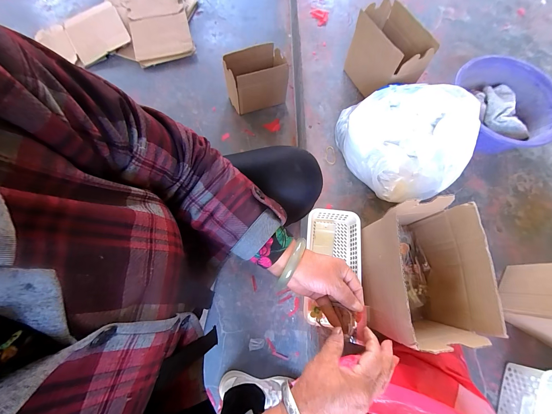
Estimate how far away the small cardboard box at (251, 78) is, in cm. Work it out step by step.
Endpoints: (226, 85), (288, 68)
True size ≈ 24.0 cm
Apparent size = sqrt((288 - 226)^2 + (85 - 68)^2) = 64 px
Focal length ≈ 240 px
Distance = focal length * true size / apparent size = 240 * 24.0 / 64 = 90.0 cm
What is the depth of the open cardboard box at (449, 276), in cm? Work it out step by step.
Endpoints: (438, 196), (438, 352)
True size ≈ 31.5 cm
Apparent size = 352 - 196 = 156 px
Distance = focal length * true size / apparent size = 240 * 31.5 / 156 = 48.5 cm
